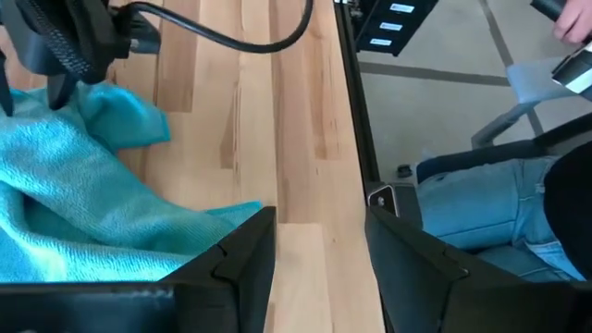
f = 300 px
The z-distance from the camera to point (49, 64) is 19.3 centimetres.
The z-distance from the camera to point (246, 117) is 33.2 centimetres.
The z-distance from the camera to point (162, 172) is 29.4 centimetres.
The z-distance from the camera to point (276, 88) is 35.6 centimetres.
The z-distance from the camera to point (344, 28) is 42.0 centimetres.
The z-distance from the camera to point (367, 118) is 36.9 centimetres.
